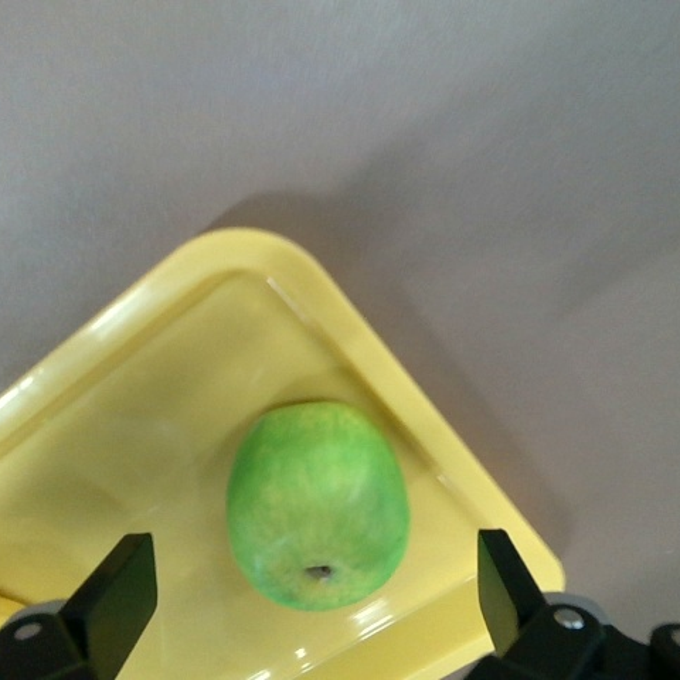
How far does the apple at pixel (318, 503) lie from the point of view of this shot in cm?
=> 19.9
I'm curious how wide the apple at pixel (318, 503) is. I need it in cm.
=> 7.2
